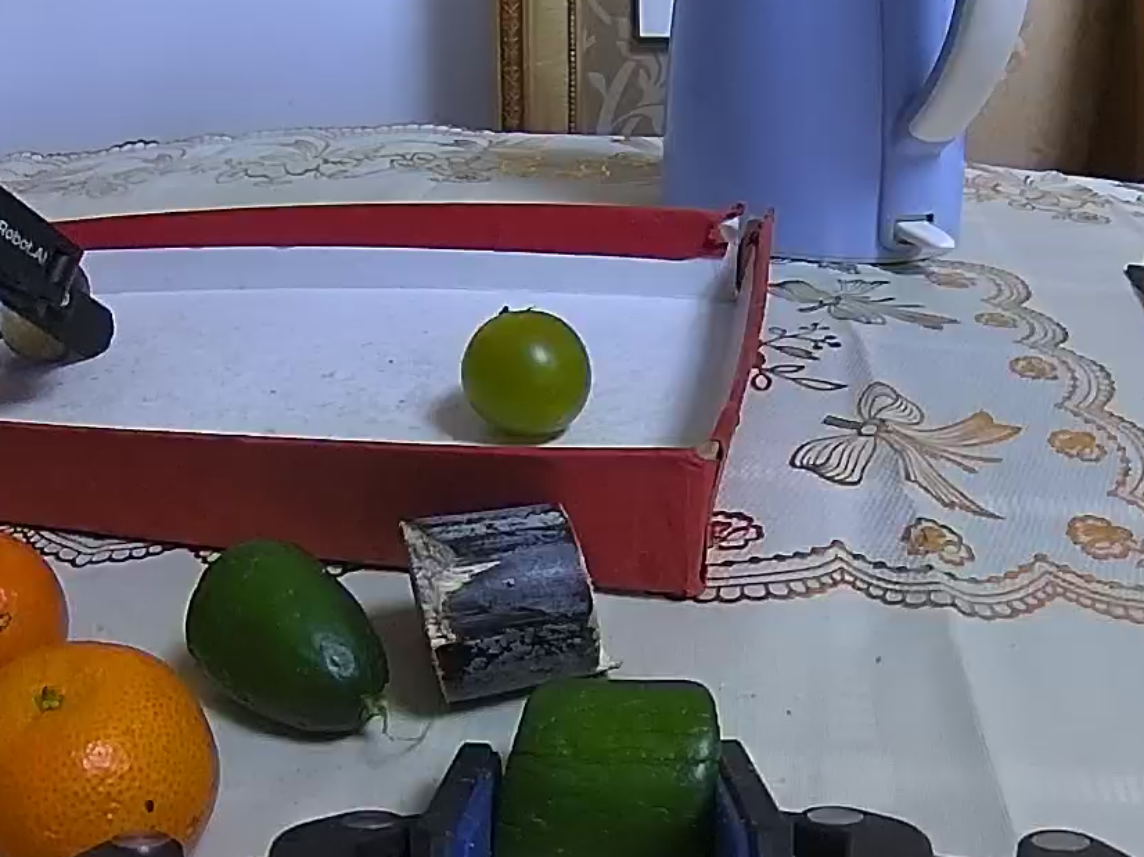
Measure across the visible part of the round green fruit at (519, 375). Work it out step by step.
Real span ≈ 3.5 cm
Edges: (459, 375), (590, 375)
Apparent span = 590 - 459 = 131 px
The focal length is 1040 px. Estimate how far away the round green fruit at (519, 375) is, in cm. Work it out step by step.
Distance from the camera = focal length * real span / apparent span = 1040 * 3.5 / 131 = 27.8 cm
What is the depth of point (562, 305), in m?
0.371
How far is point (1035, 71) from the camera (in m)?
0.975
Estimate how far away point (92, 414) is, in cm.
30.5
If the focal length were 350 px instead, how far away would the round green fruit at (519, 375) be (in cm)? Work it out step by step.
Distance from the camera = focal length * real span / apparent span = 350 * 3.5 / 131 = 9.4 cm
